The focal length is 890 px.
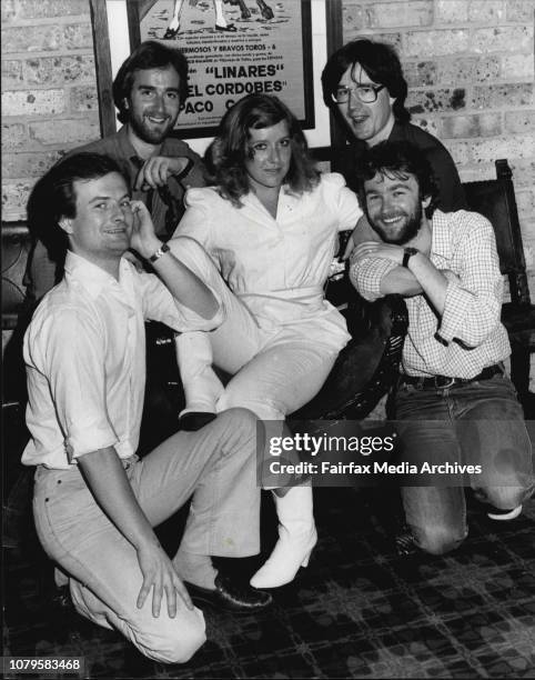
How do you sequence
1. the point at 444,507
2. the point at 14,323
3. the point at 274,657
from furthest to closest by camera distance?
the point at 14,323, the point at 444,507, the point at 274,657

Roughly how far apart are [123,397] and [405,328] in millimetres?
883

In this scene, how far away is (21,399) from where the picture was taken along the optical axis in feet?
9.64

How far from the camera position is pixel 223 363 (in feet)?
9.43

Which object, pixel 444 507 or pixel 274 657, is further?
pixel 444 507

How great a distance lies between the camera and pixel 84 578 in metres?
2.32

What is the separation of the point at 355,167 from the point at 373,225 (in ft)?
0.94

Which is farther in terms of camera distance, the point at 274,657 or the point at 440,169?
the point at 440,169

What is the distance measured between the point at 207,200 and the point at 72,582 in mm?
1278

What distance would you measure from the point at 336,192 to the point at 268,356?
660 mm

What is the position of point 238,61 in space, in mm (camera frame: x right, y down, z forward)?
(-117, -1110, 3568)

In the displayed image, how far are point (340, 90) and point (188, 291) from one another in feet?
3.95

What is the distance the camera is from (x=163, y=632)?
227 cm

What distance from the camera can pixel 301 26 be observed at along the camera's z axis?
3.58 m

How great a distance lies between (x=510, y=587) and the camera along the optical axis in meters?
2.62

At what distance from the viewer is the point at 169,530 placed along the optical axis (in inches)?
114

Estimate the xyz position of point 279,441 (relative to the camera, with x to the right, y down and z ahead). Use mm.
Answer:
(34, 297, 2611)

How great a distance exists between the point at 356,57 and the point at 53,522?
204 cm

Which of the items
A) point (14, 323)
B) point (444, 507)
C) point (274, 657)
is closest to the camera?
point (274, 657)

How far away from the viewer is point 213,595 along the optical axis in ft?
8.39

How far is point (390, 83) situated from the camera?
332 cm

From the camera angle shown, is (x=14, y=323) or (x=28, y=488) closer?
(x=28, y=488)

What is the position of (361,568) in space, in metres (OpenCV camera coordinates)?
(0.29, 0.72, 2.80)
